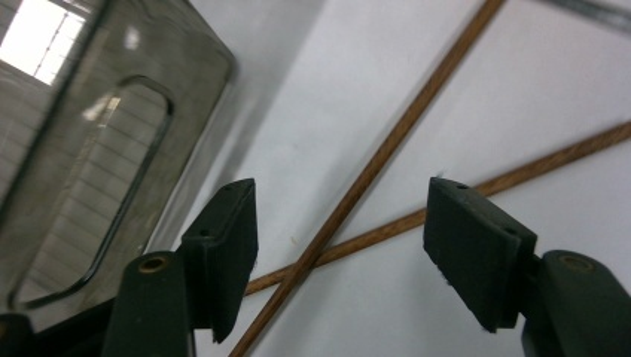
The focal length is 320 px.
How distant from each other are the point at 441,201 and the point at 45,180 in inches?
4.45

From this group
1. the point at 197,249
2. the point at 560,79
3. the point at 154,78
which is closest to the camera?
the point at 197,249

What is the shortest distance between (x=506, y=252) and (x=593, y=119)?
4.29 inches

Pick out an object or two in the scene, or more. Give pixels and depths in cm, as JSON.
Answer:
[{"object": "crossed wooden chopsticks", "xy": [387, 152], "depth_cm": 14.6}]

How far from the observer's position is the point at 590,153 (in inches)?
5.30

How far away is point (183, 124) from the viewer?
140 millimetres

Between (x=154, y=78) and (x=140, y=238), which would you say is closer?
(x=154, y=78)

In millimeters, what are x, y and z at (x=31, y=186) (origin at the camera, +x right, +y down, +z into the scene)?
(-78, 2, 88)

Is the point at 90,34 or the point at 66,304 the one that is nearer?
the point at 90,34

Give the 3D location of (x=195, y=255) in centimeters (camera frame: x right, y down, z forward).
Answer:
(-2.5, 1.6, 6.7)

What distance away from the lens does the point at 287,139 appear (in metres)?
0.154

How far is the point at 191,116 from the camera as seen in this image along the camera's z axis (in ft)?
0.466

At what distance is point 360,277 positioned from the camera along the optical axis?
0.146 meters

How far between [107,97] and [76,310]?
0.090 metres

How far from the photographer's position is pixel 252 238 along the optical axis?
0.096 meters

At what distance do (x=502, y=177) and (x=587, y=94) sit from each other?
0.050 metres

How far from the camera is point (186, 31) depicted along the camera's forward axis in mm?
117

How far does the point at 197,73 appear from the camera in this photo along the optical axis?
0.437 ft
